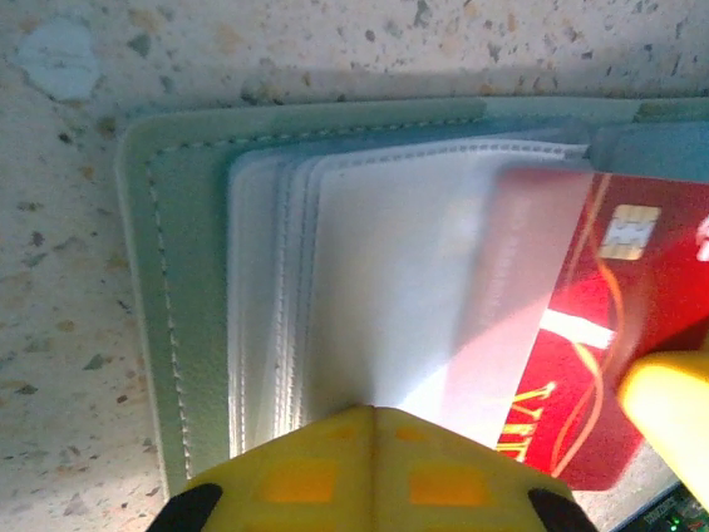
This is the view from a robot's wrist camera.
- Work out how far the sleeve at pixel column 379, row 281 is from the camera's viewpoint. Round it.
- Its depth is about 8 centimetres.
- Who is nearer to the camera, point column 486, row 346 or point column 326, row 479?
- It's point column 326, row 479.
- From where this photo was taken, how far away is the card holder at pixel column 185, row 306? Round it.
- Approximately 7 centimetres.
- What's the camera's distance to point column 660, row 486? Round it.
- About 38 centimetres from the camera.
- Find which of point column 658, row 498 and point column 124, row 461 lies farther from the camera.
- Point column 658, row 498, it's more distant.
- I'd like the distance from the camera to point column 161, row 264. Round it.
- Somewhere near 7 centimetres.
